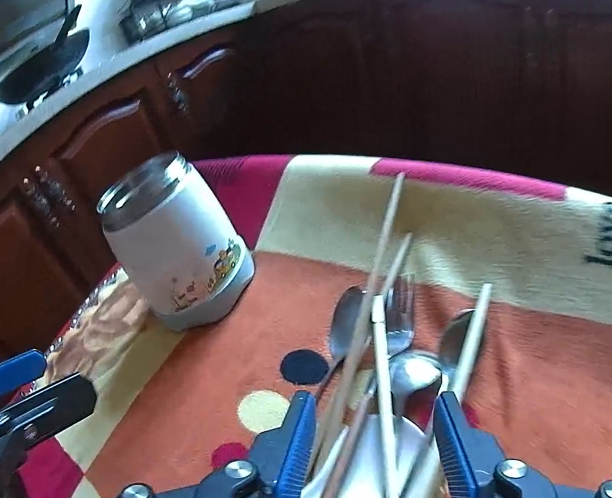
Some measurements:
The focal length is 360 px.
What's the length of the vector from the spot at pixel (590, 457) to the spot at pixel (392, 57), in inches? 38.3
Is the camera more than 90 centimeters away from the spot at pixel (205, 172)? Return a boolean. False
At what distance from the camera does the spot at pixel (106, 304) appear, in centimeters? 39.6
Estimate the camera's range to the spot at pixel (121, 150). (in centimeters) 79.4
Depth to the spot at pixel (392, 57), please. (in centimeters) 85.1
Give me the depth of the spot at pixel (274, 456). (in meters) 0.081
